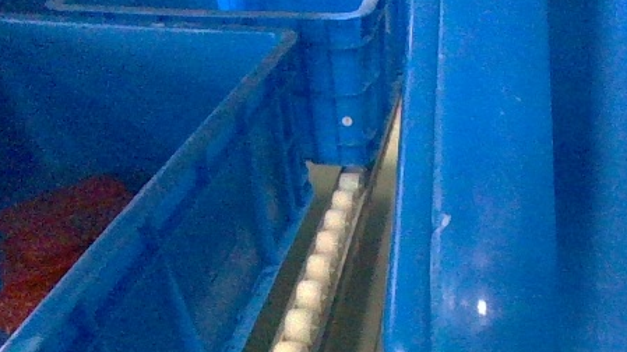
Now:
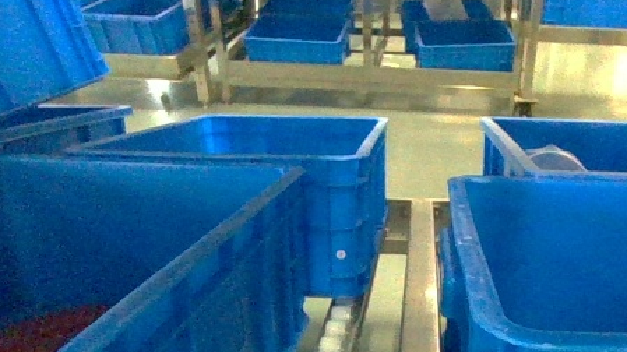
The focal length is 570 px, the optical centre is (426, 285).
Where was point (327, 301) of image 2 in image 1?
[335, 169]
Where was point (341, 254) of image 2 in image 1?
[347, 121]
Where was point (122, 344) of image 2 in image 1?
[83, 303]
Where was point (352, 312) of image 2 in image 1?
[361, 180]
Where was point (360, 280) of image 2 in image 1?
[370, 146]
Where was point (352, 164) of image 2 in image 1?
[353, 23]
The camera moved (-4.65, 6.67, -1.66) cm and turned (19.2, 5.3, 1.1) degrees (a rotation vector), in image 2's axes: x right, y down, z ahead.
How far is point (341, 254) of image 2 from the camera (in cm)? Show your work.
Match in image 1: (347, 121)
Lens distortion: small
With the camera's turn undone = (347, 121) rotated by (-19.2, -5.3, -1.1) degrees = (295, 317)
Shift in y = 317 − 254 = 63 px
Pixels from centre = 317 − 285 = 32 px
Depth = (focal length × move down − pixels from centre × move ahead) / shift = (570 × 6.67 − 32 × (-1.66)) / 63 = (3801.9 − (-53.12)) / 63 = 3855.02 / 63 = 61.2 cm
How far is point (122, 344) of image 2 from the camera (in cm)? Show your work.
Match in image 1: (83, 303)
Lens distortion: small
With the camera's turn undone = (83, 303) rotated by (-19.2, -5.3, -1.1) degrees = (-21, 521)
Shift in y = 521 − 344 = 177 px
Pixels from centre = 521 − 285 = 236 px
Depth = (focal length × move down − pixels from centre × move ahead) / shift = (570 × 6.67 − 236 × (-1.66)) / 177 = (3801.9 − (-391.76)) / 177 = 4193.66 / 177 = 23.7 cm
